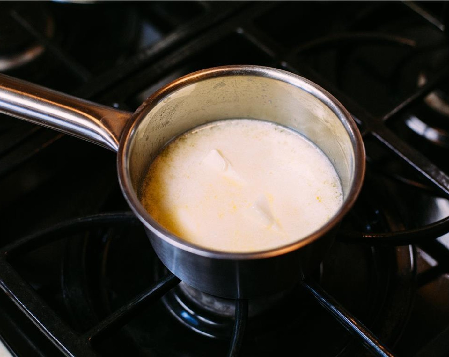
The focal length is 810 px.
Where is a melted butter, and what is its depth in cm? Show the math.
Position in the image: (242, 186)
Endpoints: (143, 186), (340, 186)
Apparent span = 340 - 143 = 197 px
Actual span: about 13.4 cm
Depth = focal length * actual span / apparent span = 810 * 13.4 / 197 = 55.1 cm
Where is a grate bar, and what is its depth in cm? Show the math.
Position in the image: (133, 307)
Endpoints: (87, 338), (177, 277)
Apparent span = sqrt((177 - 87)^2 + (338 - 277)^2) = 109 px
Actual span: about 6.9 cm
Depth = focal length * actual span / apparent span = 810 * 6.9 / 109 = 51.3 cm
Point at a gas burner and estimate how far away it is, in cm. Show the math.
Position in the image: (214, 310)
Endpoints: (165, 305), (284, 301)
Apparent span = sqrt((284 - 165)^2 + (305 - 301)^2) = 119 px
Actual span: about 8.2 cm
Depth = focal length * actual span / apparent span = 810 * 8.2 / 119 = 55.8 cm
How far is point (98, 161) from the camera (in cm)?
63.1
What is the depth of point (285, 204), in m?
0.534
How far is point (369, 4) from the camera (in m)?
0.719
